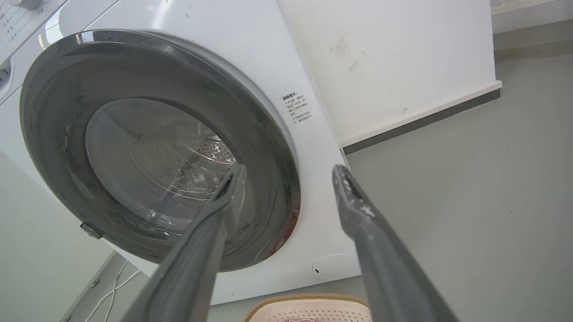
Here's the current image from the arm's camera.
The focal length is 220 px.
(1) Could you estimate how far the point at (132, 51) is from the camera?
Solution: Approximately 10.4 inches
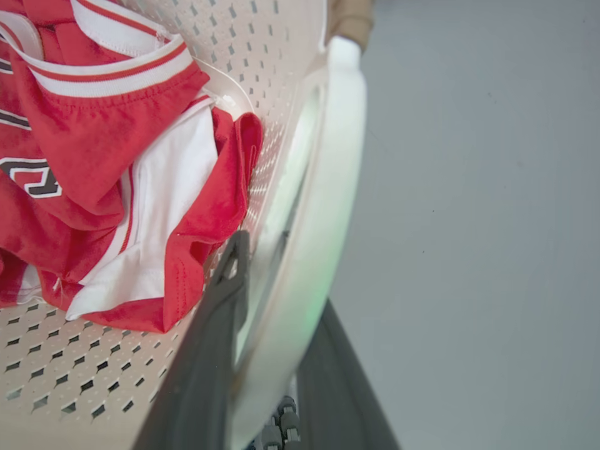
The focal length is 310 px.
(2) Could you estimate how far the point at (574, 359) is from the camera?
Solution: Approximately 14.7 inches
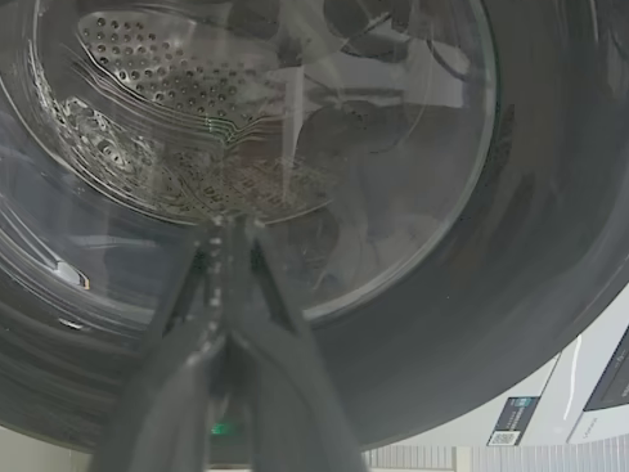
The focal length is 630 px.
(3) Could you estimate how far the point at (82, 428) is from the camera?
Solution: Approximately 16.7 inches
